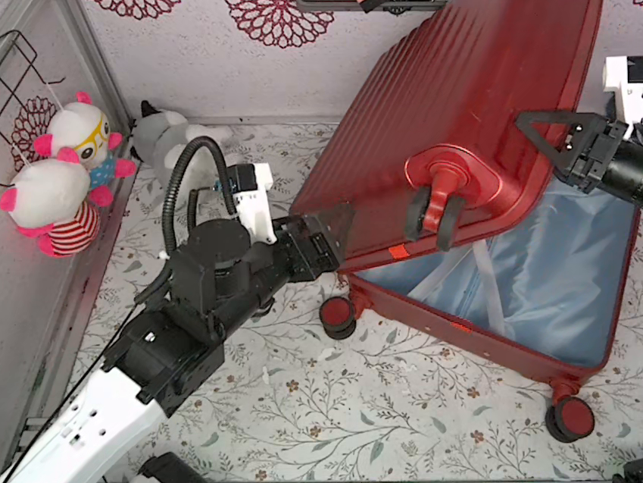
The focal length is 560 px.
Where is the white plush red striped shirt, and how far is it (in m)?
(45, 199), 0.867 m
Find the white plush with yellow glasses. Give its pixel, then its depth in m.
(78, 133), 0.952 m
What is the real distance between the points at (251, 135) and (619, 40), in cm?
78.1
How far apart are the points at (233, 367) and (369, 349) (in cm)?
21.9
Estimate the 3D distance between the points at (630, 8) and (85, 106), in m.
1.015
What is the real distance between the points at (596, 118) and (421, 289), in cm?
40.6
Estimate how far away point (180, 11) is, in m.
1.070
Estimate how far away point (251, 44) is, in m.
1.129
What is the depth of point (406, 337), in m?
0.927
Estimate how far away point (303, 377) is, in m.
0.884
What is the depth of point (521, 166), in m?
0.582
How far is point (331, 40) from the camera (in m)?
1.128
